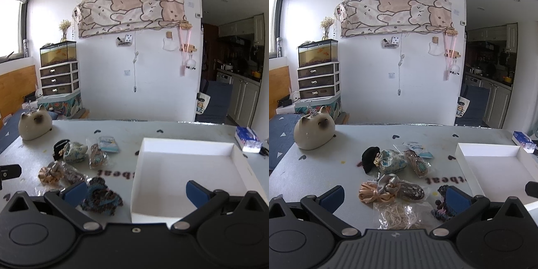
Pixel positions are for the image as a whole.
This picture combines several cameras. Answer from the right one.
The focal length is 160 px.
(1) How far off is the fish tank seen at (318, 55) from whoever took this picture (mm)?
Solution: 930
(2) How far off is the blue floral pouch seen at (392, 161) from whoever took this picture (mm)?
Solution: 396
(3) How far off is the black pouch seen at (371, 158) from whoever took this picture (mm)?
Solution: 421
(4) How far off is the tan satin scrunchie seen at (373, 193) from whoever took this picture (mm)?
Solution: 322
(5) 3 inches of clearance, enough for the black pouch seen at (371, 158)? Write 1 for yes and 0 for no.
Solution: 1
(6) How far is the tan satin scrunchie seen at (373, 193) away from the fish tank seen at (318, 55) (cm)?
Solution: 118.2
